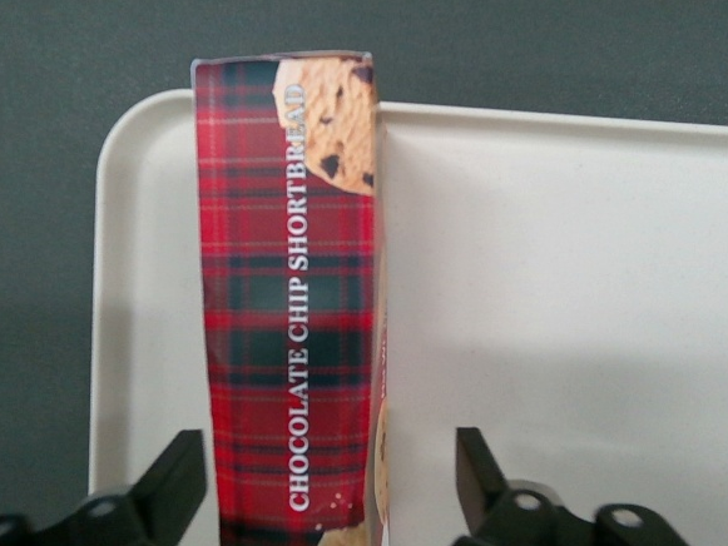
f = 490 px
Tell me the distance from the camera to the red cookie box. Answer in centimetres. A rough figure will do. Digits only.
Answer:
11
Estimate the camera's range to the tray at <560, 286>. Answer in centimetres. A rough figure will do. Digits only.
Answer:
19
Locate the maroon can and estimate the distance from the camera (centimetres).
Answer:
not found
